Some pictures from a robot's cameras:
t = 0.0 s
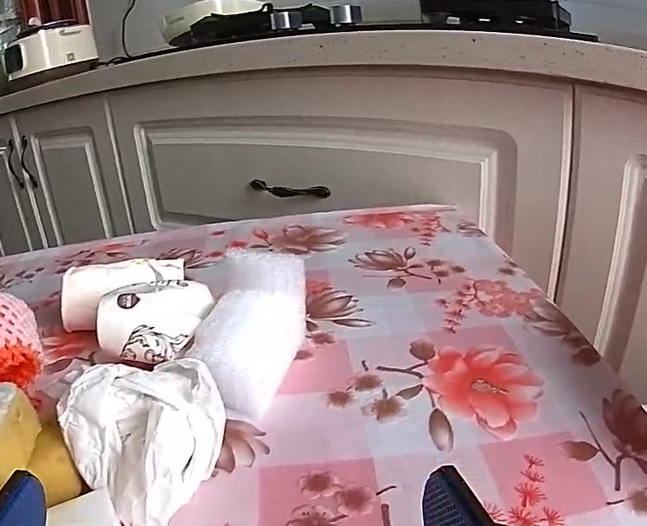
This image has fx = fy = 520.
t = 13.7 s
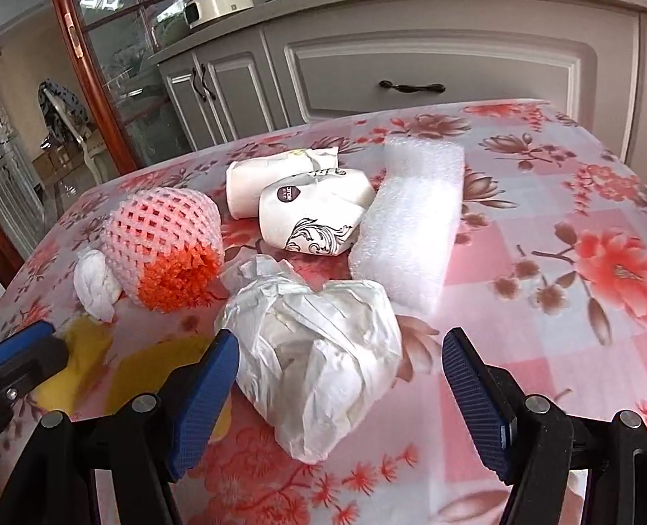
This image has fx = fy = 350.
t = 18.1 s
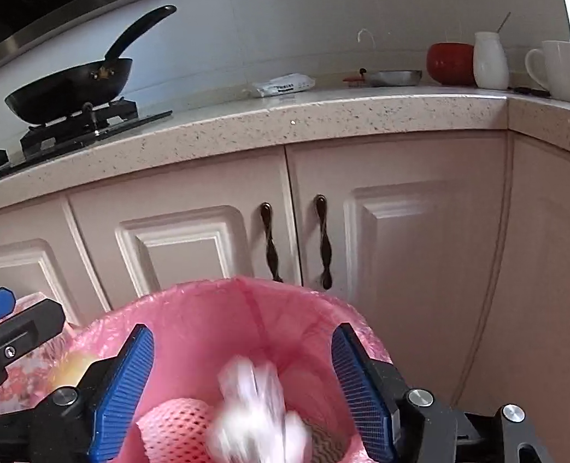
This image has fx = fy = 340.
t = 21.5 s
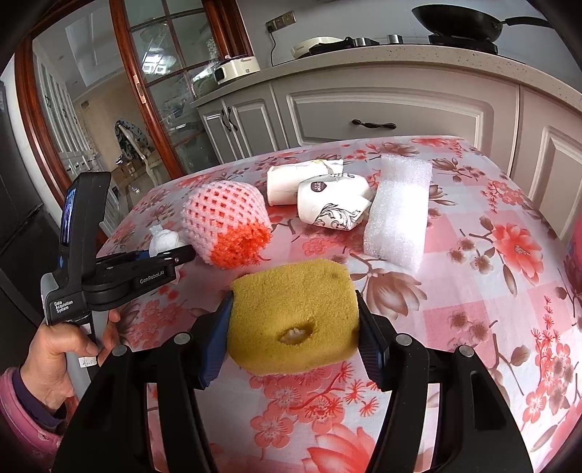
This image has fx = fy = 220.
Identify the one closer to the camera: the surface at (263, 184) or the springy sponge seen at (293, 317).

The springy sponge seen at (293, 317)

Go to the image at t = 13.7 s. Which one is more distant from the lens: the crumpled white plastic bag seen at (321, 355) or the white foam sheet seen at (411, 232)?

The white foam sheet

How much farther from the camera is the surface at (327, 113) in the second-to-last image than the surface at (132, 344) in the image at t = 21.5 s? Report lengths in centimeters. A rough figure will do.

15 centimeters

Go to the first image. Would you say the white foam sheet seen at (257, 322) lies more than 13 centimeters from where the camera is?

Yes

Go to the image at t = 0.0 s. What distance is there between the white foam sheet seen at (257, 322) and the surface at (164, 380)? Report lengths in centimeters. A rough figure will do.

About 9 centimeters

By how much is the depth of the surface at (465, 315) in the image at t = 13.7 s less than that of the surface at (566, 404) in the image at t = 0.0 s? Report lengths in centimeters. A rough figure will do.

10 centimeters

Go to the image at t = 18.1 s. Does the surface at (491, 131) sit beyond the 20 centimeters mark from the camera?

Yes

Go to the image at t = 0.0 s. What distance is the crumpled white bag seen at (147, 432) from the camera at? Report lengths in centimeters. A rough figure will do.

About 20 centimeters

